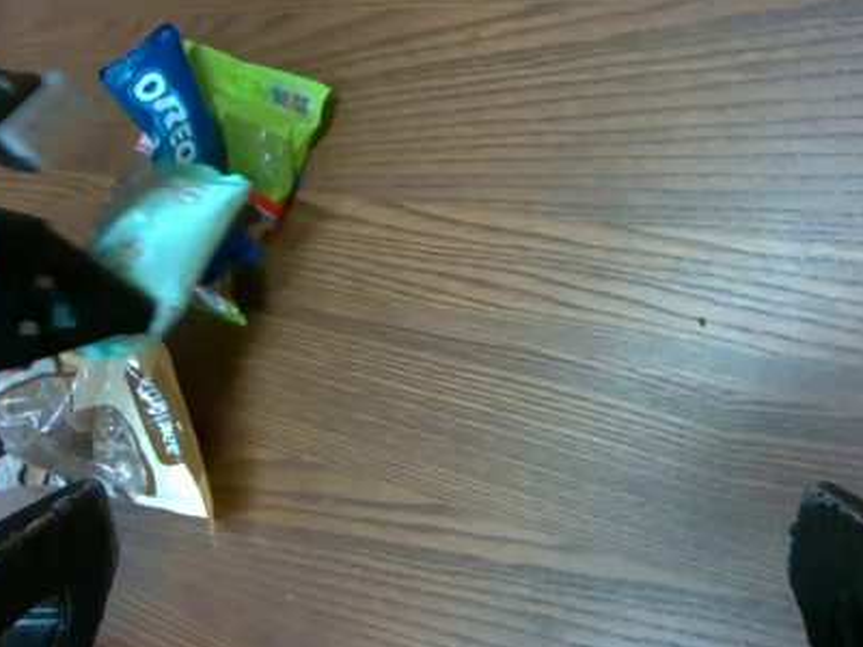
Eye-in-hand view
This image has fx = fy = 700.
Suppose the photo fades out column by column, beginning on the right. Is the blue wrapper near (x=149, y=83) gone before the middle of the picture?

No

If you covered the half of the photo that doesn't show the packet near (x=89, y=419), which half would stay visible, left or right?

Left

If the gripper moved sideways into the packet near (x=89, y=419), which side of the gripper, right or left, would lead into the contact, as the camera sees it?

Left

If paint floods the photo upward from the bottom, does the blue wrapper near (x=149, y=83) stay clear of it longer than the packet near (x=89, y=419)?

Yes

